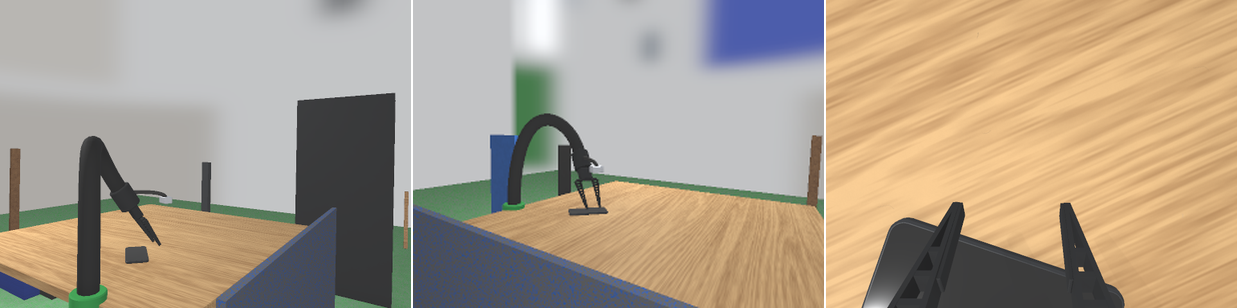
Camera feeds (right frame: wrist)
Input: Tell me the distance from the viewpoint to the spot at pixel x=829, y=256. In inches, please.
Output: 7.0 in.
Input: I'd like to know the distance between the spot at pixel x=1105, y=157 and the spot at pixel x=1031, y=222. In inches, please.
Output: 2.6 in.
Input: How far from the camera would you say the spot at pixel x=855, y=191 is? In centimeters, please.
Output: 17.7 cm.
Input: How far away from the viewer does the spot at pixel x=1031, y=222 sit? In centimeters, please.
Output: 18.0 cm.
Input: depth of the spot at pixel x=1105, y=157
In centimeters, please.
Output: 18.1 cm.
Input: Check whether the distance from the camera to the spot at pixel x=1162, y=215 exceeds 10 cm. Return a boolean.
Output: True
